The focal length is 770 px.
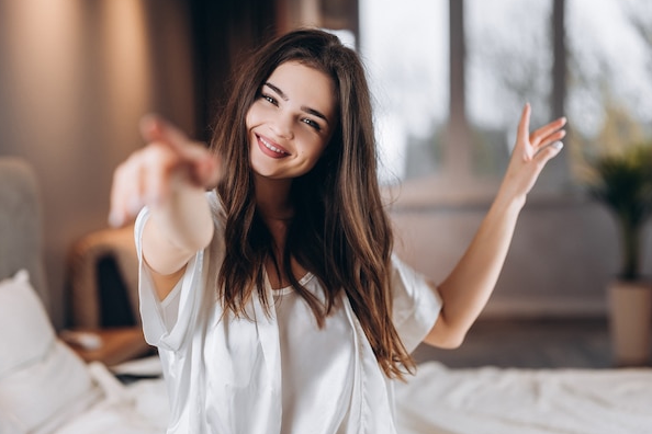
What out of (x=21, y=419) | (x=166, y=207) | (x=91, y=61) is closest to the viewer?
(x=166, y=207)

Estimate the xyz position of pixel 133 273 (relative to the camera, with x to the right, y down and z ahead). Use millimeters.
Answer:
(-823, 242, 3313)

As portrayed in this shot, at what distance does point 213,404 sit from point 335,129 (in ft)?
1.75

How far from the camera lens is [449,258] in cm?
558

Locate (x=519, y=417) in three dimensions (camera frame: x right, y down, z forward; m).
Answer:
(0.49, 0.50, 1.94)

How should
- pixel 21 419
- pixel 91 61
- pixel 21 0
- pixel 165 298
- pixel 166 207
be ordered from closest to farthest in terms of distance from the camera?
pixel 166 207
pixel 165 298
pixel 21 419
pixel 21 0
pixel 91 61

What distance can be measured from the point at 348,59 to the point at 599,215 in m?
4.45

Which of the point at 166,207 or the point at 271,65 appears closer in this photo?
the point at 166,207

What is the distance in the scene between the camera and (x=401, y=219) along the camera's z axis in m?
5.59

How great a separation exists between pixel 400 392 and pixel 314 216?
33.3 inches

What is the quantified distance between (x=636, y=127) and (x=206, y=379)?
15.7 feet

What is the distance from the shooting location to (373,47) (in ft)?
18.3

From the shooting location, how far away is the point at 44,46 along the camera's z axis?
3.07 metres

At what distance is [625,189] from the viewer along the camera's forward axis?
14.1ft

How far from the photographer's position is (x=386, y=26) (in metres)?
5.57

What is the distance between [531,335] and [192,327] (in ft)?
13.2

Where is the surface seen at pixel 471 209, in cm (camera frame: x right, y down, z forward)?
(104, -5, 554)

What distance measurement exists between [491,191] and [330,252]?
13.9 feet

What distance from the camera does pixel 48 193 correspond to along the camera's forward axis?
3.18 m

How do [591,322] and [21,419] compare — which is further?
[591,322]

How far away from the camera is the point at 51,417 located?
6.34 ft

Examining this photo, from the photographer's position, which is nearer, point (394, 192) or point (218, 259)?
point (218, 259)

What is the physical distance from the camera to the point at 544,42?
540 centimetres
